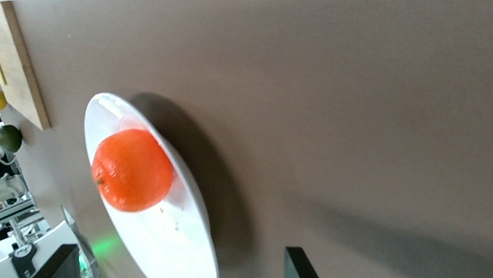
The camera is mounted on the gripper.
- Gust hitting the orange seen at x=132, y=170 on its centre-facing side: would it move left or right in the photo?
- Left
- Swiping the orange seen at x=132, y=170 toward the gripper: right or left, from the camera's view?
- Right
